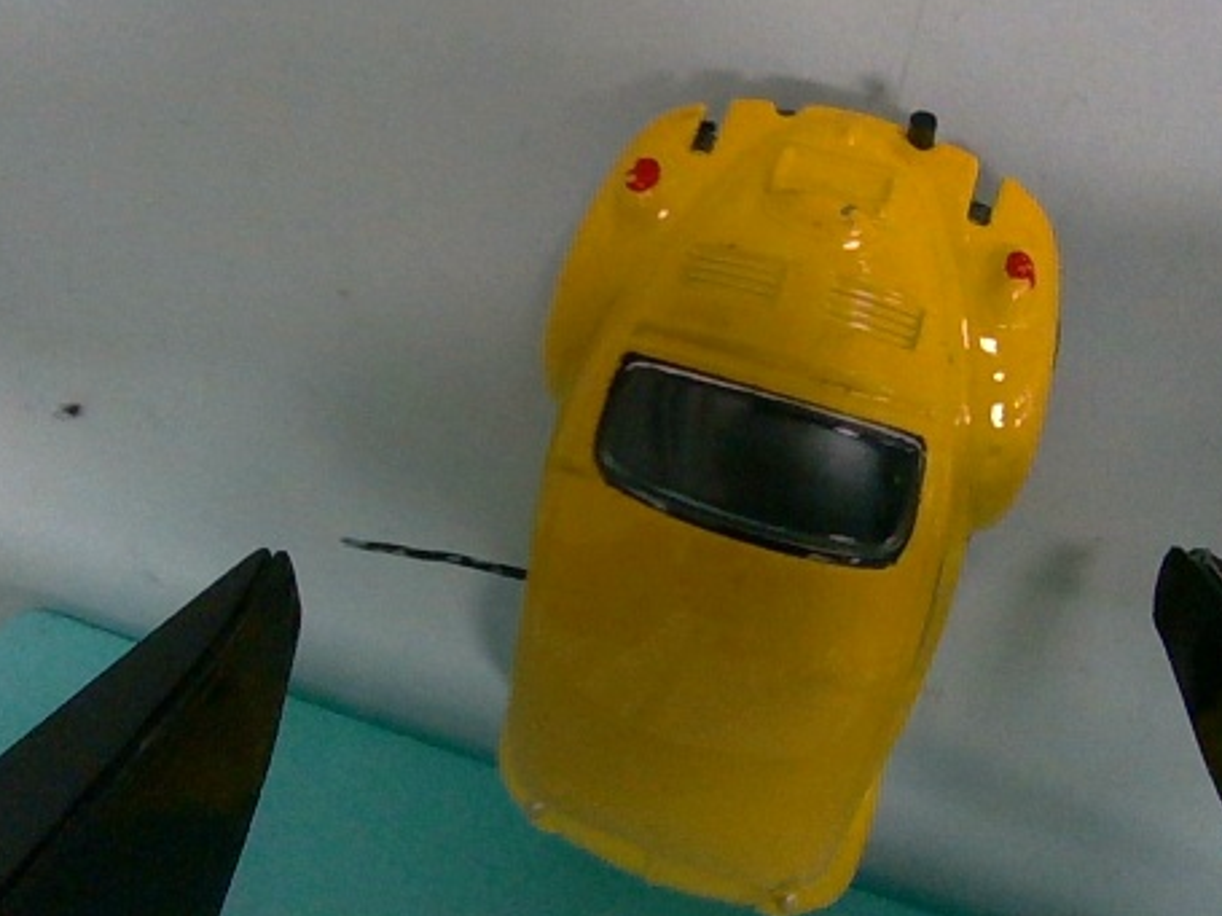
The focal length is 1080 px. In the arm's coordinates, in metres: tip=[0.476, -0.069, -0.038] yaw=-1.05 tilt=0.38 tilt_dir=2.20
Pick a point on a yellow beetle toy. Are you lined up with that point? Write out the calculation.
Yellow beetle toy: at (774, 562)
Going straight down, the gripper lands at: (707, 558)
Offset right in the picture ≈ 0.008 m
Offset up in the picture ≈ 0.009 m
Picture right, in the arm's axes = (cos(yaw), sin(yaw)) = (cos(-1.05), sin(-1.05)) = (0.498, -0.867)
Picture up, in the arm's axes = (-sin(yaw), cos(yaw)) = (0.867, 0.498)
Move = offset right · picture right + offset up · picture up = 0.008 · (0.498, -0.867) + 0.009 · (0.867, 0.498) = (0.012, -0.002) m
New position = tip + move = (0.476, -0.069) + (0.012, -0.002) = (0.488, -0.071) m
Length of the move = √(0.012² + (-0.002)²) = 0.012 m
Lined up (within 0.02 m)? 0.012 < 0.02, so yes
